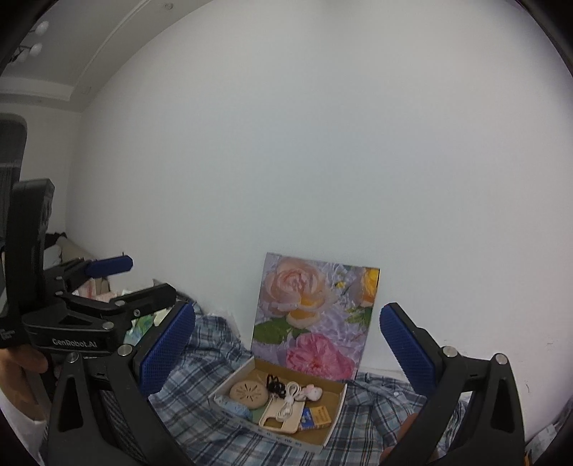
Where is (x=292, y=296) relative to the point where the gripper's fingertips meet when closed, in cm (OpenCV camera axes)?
(1.8, 10.5, 40.7)

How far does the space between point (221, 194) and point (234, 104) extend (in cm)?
31.6

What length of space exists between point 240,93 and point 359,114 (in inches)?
15.98

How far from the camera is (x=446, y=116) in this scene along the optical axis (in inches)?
14.83

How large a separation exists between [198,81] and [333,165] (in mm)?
696

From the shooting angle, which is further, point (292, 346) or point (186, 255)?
point (186, 255)

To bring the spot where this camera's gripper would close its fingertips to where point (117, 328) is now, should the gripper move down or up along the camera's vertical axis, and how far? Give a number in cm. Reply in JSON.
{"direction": "down", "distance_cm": 1.9}

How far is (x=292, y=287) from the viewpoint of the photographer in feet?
1.77

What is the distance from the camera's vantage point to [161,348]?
0.07 meters

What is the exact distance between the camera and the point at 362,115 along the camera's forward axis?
1.544 ft

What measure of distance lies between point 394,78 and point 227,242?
2.254 ft

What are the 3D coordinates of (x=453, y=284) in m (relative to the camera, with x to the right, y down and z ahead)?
(0.409, 0.108, 0.408)

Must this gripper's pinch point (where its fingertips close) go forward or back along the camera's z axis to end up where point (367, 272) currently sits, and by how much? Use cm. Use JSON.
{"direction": "forward", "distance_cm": 34.1}

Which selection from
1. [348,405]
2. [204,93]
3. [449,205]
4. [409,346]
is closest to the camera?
[409,346]

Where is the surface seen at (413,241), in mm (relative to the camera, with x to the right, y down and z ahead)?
(298, 3, 449)

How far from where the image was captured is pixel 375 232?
48.5 cm

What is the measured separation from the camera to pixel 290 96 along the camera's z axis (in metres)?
0.54

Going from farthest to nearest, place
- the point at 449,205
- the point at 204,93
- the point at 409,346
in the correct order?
the point at 204,93 → the point at 449,205 → the point at 409,346

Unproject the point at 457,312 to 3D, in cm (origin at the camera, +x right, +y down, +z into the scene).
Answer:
(43.4, 18.1, 40.3)

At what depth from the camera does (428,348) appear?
6.3cm

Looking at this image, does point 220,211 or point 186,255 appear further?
point 186,255

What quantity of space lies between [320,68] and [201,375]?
88.1 centimetres

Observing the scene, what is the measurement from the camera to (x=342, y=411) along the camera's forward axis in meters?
0.35

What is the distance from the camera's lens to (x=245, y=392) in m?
0.38

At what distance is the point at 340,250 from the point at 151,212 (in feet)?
2.54

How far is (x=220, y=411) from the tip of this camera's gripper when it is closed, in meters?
0.37

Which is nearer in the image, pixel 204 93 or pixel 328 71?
pixel 328 71
